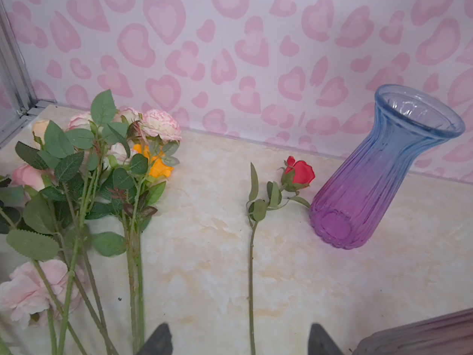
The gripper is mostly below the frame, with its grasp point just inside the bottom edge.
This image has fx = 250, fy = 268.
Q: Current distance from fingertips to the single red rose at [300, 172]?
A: 0.393 m
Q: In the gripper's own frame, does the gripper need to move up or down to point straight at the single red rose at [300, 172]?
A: down
